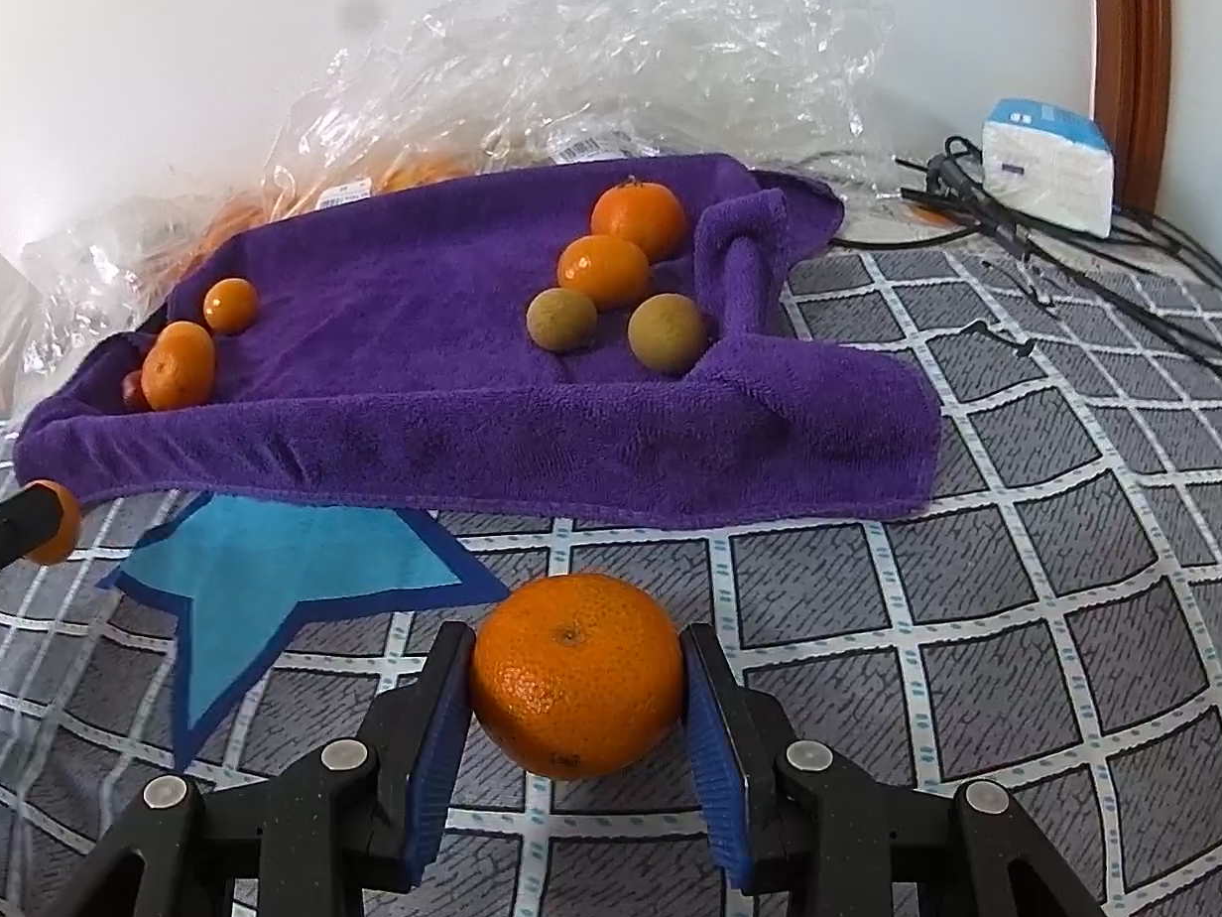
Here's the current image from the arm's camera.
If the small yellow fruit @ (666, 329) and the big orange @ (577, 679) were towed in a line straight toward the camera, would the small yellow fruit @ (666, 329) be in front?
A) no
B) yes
A)

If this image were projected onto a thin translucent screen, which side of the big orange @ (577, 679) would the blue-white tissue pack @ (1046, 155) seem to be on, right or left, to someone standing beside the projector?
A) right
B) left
A)

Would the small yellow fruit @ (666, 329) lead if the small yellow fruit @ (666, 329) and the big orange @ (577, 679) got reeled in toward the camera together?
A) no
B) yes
A)

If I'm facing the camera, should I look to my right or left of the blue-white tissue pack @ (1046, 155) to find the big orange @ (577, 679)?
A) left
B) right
B)

